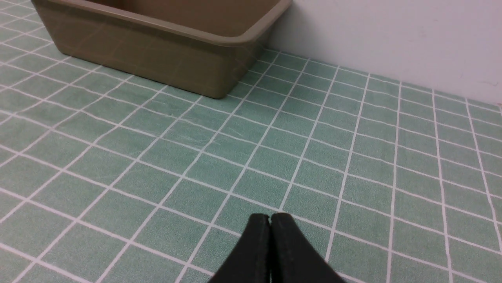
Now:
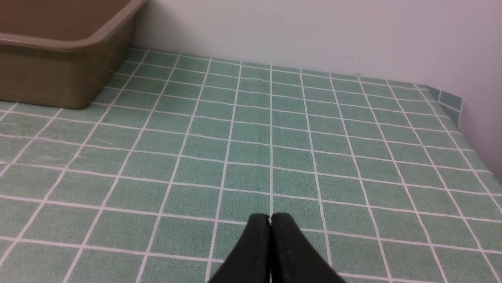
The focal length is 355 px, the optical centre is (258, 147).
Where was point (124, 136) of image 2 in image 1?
[252, 130]
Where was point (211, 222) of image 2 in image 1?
[328, 231]
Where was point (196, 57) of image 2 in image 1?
[324, 64]
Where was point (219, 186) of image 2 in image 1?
[337, 196]
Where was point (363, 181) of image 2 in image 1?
[498, 224]
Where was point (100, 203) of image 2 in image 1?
[229, 188]
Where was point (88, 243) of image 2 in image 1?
[215, 222]
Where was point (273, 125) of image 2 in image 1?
[398, 145]
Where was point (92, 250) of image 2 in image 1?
[219, 230]
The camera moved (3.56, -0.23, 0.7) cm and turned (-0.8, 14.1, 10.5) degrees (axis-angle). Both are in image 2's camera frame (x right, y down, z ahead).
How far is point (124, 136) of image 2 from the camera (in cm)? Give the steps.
Same point in image 1: (252, 130)
Lens distortion: small
With the camera's turn undone = (252, 130) rotated by (0.8, -14.1, -10.5) degrees = (159, 134)
Disparity in x = 159 − 124 = 35 px
Pixels from centre = 159 − 258 = -99 px
Depth = (focal length × move right − pixels from centre × move ahead) / disparity = (355 × 3.56 − (-99) × 0.7) / 35 = (1263.8 − (-69.3)) / 35 = 1333.1 / 35 = 38.1 cm
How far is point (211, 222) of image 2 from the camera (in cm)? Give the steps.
Same point in image 1: (328, 231)
Lens distortion: small
With the camera's turn undone = (328, 231) rotated by (0.8, -14.1, -10.5) degrees = (253, 218)
Disparity in x = 253 − 211 = 42 px
Pixels from centre = 253 − 258 = -5 px
Depth = (focal length × move right − pixels from centre × move ahead) / disparity = (355 × 3.56 − (-5) × 0.7) / 42 = (1263.8 − (-3.5)) / 42 = 1267.3 / 42 = 30.2 cm
